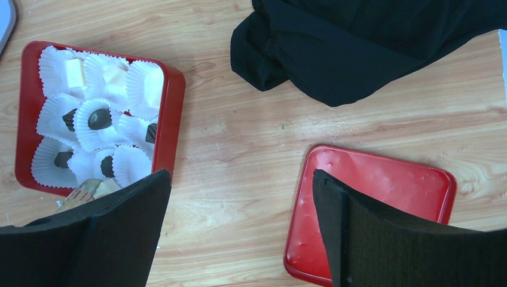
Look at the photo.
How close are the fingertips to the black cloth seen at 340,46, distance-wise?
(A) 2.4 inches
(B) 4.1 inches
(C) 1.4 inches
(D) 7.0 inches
D
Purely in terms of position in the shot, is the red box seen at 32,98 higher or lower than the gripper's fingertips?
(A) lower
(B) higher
B
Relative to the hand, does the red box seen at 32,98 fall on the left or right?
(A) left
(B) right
A
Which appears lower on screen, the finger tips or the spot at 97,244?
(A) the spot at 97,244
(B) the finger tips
A
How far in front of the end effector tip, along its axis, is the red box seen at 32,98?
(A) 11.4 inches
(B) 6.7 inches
B
